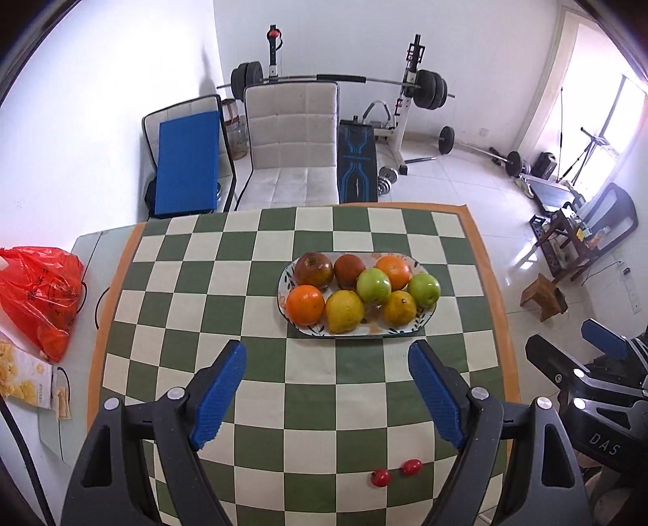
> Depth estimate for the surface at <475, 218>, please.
154.2 centimeters.
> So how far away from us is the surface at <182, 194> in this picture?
85.7 centimeters.
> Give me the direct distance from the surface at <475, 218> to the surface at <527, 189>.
105.6 centimeters.
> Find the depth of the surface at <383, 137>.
196.9 centimeters.
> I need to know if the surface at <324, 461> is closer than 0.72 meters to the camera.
Yep.
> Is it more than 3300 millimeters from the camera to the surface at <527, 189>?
Nope.
